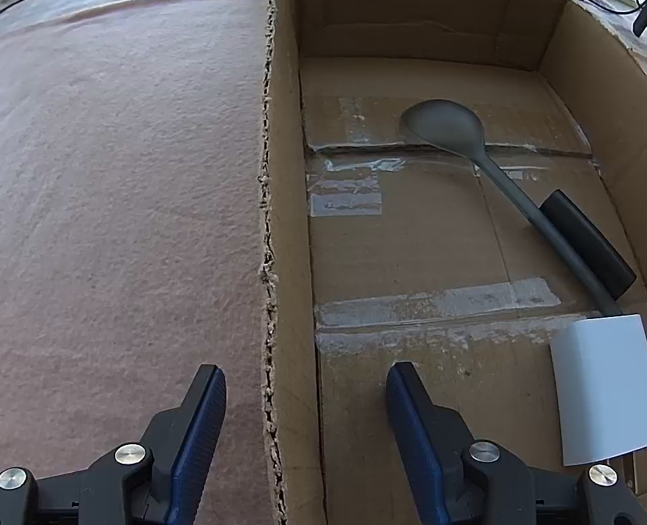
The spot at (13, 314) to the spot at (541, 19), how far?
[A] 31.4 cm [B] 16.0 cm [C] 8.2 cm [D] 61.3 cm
[A]
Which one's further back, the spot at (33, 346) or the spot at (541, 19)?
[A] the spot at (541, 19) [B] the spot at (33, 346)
[A]
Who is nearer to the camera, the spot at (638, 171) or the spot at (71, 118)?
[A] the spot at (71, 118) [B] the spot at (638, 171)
[B]
